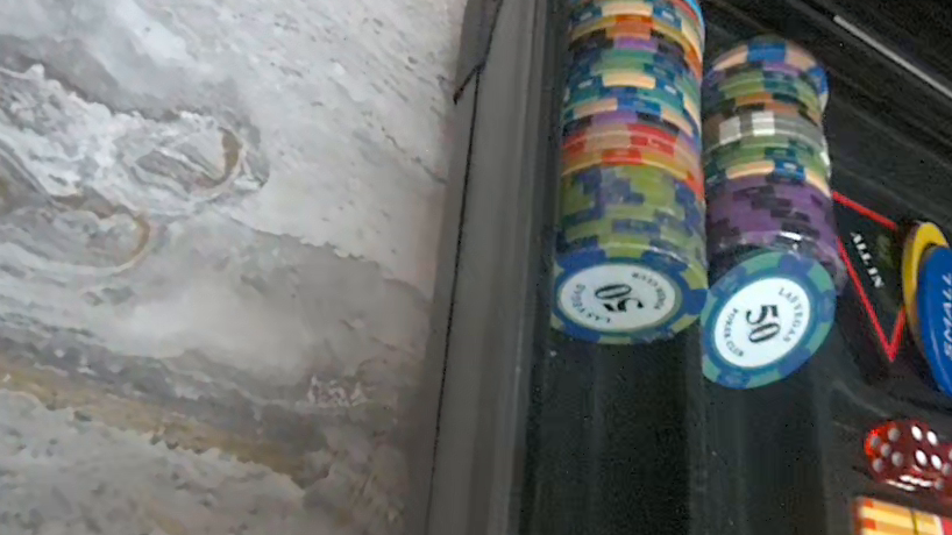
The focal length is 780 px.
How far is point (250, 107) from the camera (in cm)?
17.3
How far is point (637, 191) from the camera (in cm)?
16.2
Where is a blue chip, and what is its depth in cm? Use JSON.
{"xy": [943, 286], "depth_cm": 24.0}
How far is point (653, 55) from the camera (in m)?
0.176
